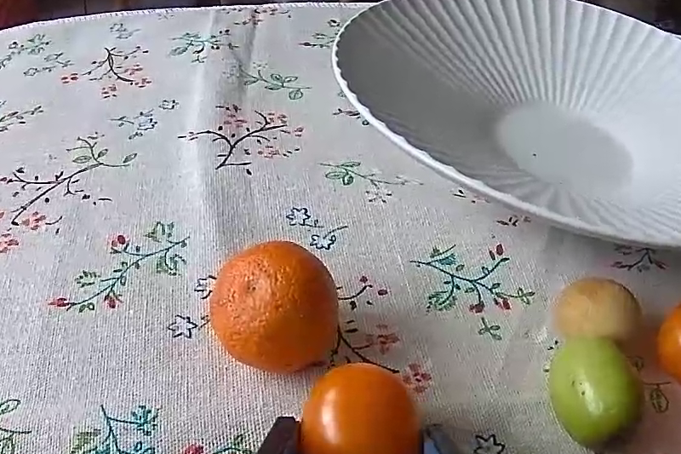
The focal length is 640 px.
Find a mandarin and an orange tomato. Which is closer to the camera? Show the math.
Mandarin: at (274, 306), depth ≈ 16.6 cm
Orange tomato: at (359, 432), depth ≈ 14.4 cm
Compare the depths: 14.4 < 16.6
Closer to the camera: orange tomato
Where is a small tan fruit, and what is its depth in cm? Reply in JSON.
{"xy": [598, 308], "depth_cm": 18.5}
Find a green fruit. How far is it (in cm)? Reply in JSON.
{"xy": [593, 393], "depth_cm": 16.1}
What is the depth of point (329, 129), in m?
0.274
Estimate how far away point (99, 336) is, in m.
0.186
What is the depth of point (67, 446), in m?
0.157
